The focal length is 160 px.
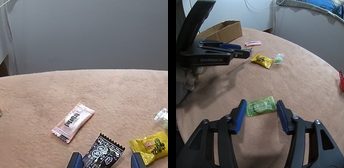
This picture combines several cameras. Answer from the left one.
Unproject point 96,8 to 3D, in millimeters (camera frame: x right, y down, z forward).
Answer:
(37, -298, 556)

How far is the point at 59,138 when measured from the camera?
0.144 meters

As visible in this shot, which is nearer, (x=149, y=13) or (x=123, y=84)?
(x=123, y=84)

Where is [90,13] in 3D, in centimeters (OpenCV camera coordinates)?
(1.6, -27.9, 56.8)

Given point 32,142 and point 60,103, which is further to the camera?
point 60,103

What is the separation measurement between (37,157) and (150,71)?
0.210 metres

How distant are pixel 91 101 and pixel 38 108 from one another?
6.4 cm

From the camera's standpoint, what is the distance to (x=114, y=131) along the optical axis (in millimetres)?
149

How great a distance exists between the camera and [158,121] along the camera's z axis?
0.501ft

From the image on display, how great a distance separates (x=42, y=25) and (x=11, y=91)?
1.498 ft

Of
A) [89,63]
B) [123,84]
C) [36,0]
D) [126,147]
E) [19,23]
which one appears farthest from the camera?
[89,63]

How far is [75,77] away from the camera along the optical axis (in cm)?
22.3

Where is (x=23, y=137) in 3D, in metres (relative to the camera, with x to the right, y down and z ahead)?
(-0.064, 0.052, 0.147)

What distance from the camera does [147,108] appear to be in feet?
0.566

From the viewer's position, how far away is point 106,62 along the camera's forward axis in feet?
2.299

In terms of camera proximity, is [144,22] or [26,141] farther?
[144,22]

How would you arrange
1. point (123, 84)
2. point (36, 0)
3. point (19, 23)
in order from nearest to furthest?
point (123, 84)
point (36, 0)
point (19, 23)

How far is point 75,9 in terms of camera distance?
0.554 meters

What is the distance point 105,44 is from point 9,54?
423 mm

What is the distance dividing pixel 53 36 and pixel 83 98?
49.9 cm

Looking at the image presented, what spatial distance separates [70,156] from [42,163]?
0.027 metres

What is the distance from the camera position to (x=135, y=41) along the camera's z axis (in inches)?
25.21

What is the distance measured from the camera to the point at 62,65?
0.701 metres
